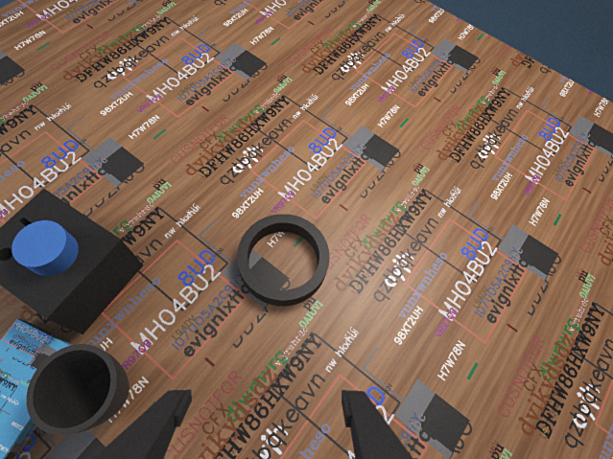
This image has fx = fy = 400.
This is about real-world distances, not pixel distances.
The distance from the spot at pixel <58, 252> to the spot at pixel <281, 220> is 209 millimeters.
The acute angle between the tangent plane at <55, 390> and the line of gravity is 8°.
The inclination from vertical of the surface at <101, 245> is 90°.
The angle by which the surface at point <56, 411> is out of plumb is 8°.
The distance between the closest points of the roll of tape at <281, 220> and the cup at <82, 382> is 132 millimeters.
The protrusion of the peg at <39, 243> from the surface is 24 millimeters.
